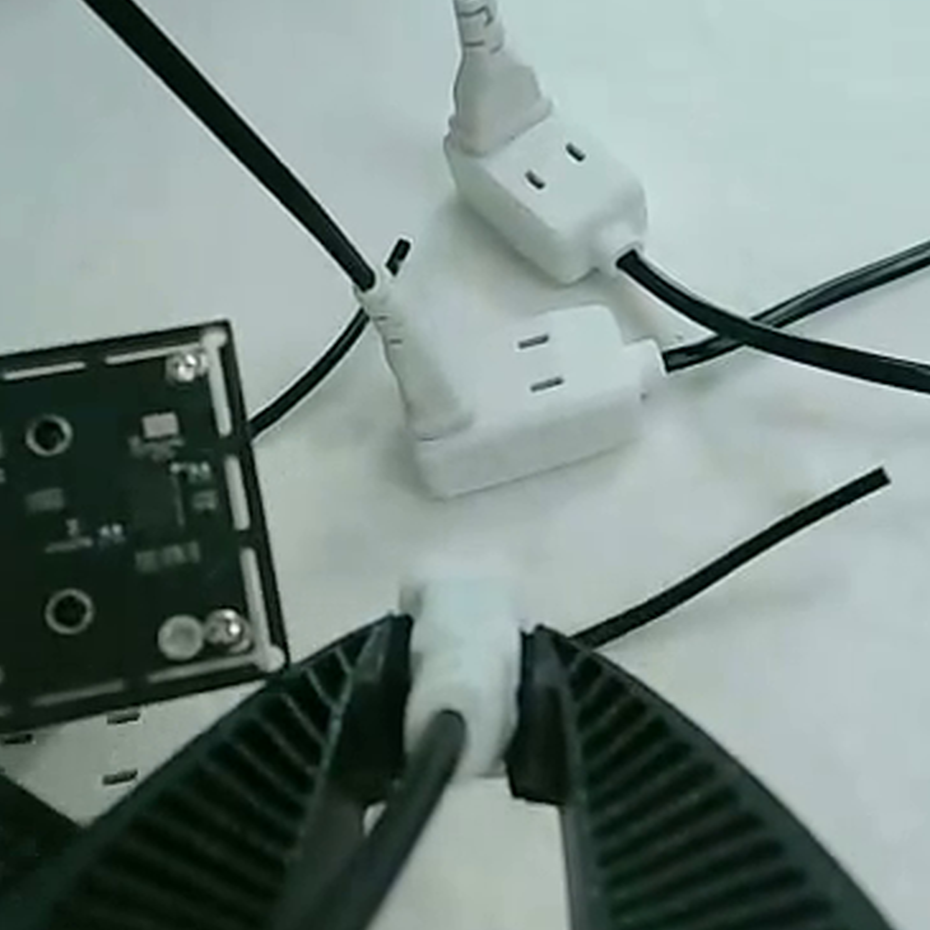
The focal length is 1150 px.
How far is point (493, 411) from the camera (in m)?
0.252
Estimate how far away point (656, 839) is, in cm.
9.4
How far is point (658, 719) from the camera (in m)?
0.110
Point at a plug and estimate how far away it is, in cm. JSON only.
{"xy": [462, 630], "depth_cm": 12.8}
